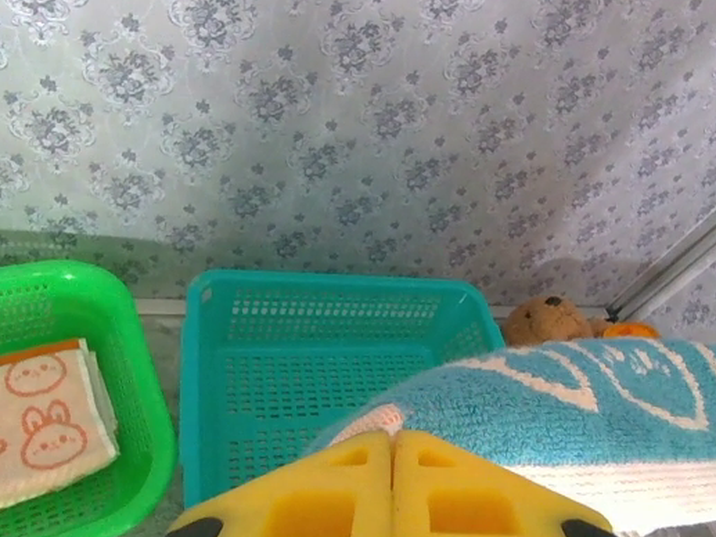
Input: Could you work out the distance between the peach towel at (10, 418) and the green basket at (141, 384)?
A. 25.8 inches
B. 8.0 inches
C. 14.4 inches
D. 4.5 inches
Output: D. 4.5 inches
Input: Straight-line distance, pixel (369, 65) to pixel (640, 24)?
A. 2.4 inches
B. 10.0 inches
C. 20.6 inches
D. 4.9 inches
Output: B. 10.0 inches
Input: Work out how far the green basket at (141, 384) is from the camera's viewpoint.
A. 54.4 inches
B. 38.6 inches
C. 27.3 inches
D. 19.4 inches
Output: D. 19.4 inches
